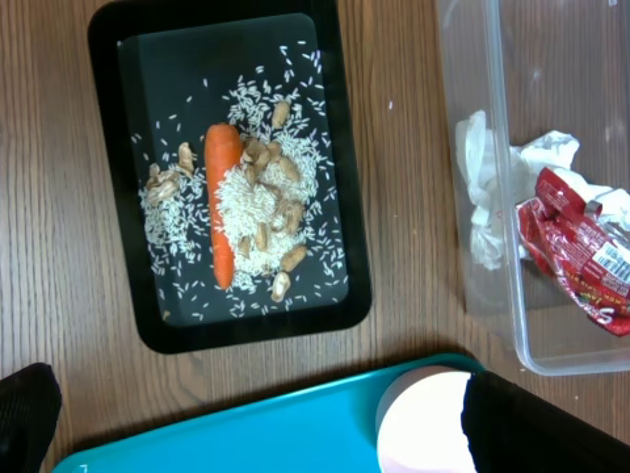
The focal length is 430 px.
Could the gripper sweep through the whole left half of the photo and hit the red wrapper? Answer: No.
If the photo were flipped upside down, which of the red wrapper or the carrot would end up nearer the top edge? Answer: The red wrapper.
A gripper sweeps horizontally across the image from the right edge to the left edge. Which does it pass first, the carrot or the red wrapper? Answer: The red wrapper.
